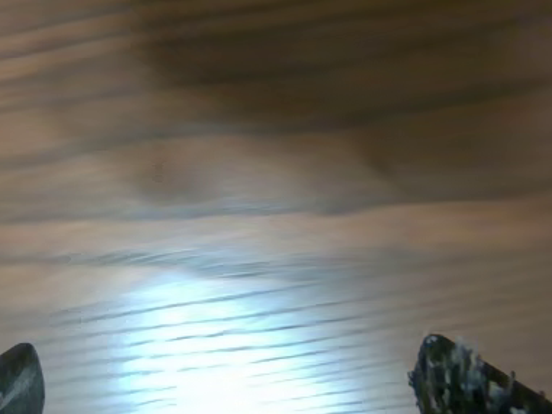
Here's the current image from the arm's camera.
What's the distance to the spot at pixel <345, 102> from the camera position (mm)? 141 millimetres
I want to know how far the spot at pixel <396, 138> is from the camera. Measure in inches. 5.7 inches
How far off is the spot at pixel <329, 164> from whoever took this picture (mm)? 145 millimetres
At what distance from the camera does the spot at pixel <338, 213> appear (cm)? 14.8 centimetres
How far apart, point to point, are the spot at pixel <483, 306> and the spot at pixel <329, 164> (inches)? 2.6 inches
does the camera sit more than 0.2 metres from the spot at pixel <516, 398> no
